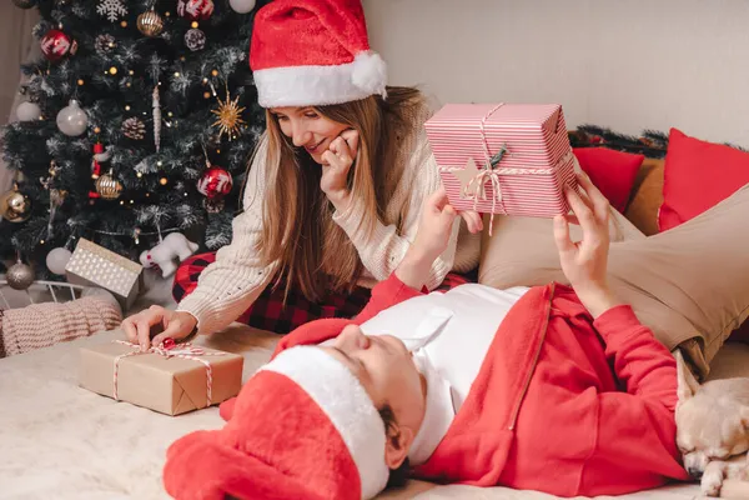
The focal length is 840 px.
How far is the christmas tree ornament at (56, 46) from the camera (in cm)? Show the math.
Edges: (40, 45), (77, 45)
True size ~ 13.0 cm
Size in pixels = 77 - 40 = 37 px
Depth = focal length * true size / size in pixels = 840 * 13.0 / 37 = 295.1 cm
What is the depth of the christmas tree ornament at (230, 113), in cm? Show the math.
Edges: (226, 87), (228, 139)
True size ~ 18.4 cm
Size in pixels = sqrt((228 - 226)**2 + (139 - 87)**2) = 52 px
Depth = focal length * true size / size in pixels = 840 * 18.4 / 52 = 297.2 cm
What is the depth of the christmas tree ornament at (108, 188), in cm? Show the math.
Edges: (95, 187), (122, 187)
True size ~ 9.6 cm
Size in pixels = 122 - 95 = 27 px
Depth = focal length * true size / size in pixels = 840 * 9.6 / 27 = 298.7 cm
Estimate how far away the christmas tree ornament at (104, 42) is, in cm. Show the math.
Edges: (94, 44), (116, 44)
True size ~ 7.8 cm
Size in pixels = 116 - 94 = 22 px
Depth = focal length * true size / size in pixels = 840 * 7.8 / 22 = 297.8 cm
